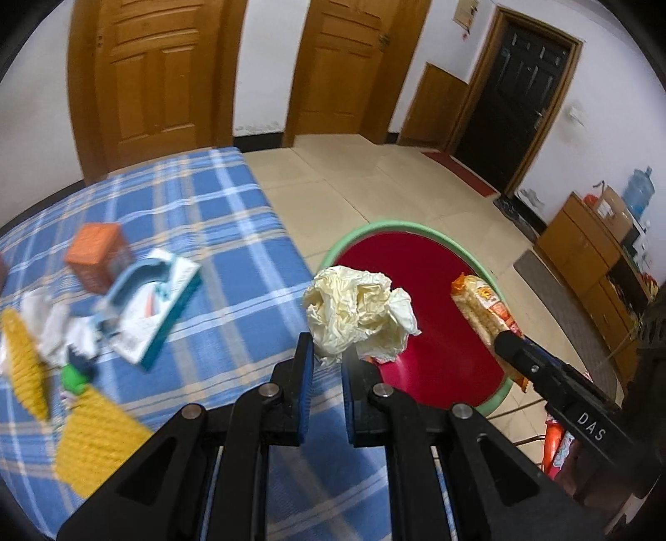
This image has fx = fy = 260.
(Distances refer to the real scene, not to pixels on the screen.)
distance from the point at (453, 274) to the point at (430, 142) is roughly 260 centimeters
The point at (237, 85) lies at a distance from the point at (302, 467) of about 160 centimeters.
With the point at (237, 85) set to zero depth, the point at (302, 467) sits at -96 centimeters.
